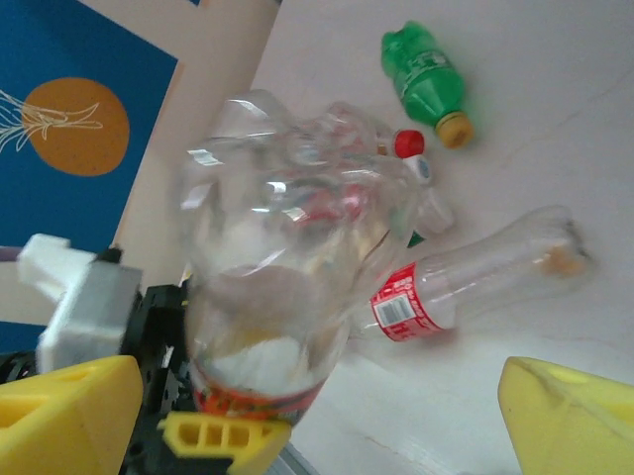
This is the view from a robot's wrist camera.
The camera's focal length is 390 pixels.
1. Would a rightward sideways sweep of the gripper, in the camera's view, be the direction that could clip the green bottle at x=425, y=81?
yes
2. A stop to keep the green bottle at x=425, y=81 from being dragged toward the gripper should go on which side of the green bottle at x=425, y=81, left or right, in the camera's view?
left
